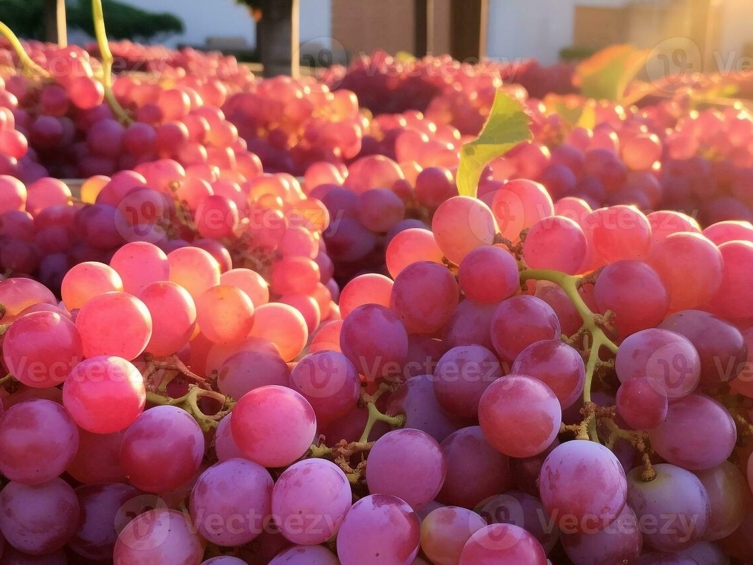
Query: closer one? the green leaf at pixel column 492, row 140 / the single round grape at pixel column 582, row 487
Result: The single round grape is closer.
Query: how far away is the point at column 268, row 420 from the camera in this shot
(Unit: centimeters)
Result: Somewhere near 19.8 cm.
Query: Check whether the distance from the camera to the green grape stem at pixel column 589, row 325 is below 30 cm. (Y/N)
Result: Y
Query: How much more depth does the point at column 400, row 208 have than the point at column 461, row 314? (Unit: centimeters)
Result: 11.2 cm more distance.
